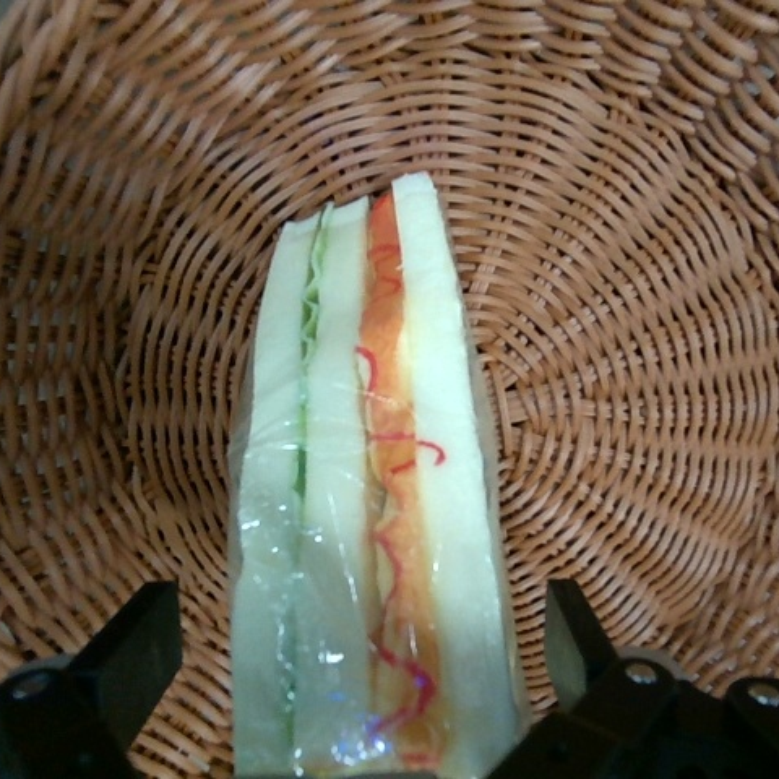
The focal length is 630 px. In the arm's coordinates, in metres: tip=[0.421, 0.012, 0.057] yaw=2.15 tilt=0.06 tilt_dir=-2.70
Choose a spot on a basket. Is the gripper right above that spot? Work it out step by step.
Basket: pixel (703, 325)
Going straight down, the gripper lands at: (400, 599)
Error right in the image ≈ 0.093 m
Error up in the image ≈ 0.069 m
Image right, in the arm's axes = (cos(yaw), sin(yaw)) = (cos(2.15), sin(2.15)) = (-0.547, 0.837)
Image up, in the arm's axes = (-sin(yaw), cos(yaw)) = (-0.837, -0.547)
Move = error right · image right + error up · image up = 0.093 · (-0.547, 0.837) + 0.069 · (-0.837, -0.547) = (-0.109, 0.040) m
New position = tip + move = (0.421, 0.012) + (-0.109, 0.040) = (0.312, 0.052) m
Distance to move = √((-0.109)² + 0.040²) = 0.116 m
Lined up (within 0.02 m)? 0.116 ≥ 0.02, so no
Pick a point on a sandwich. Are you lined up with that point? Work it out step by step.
Sandwich: pixel (364, 471)
Going straight down, the gripper lands at: (400, 599)
Error right in the image ≈ -0.004 m
Error up in the image ≈ 0.042 m
Image right, in the arm's axes = (cos(yaw), sin(yaw)) = (cos(2.15), sin(2.15)) = (-0.547, 0.837)
Image up, in the arm's axes = (-sin(yaw), cos(yaw)) = (-0.837, -0.547)
Move = error right · image right + error up · image up = -0.004 · (-0.547, 0.837) + 0.042 · (-0.837, -0.547) = (-0.033, -0.026) m
New position = tip + move = (0.421, 0.012) + (-0.033, -0.026) = (0.388, -0.014) m
Distance to move = √((-0.033)² + (-0.026)²) = 0.042 m
Lined up (within 0.02 m)? 0.042 ≥ 0.02, so no
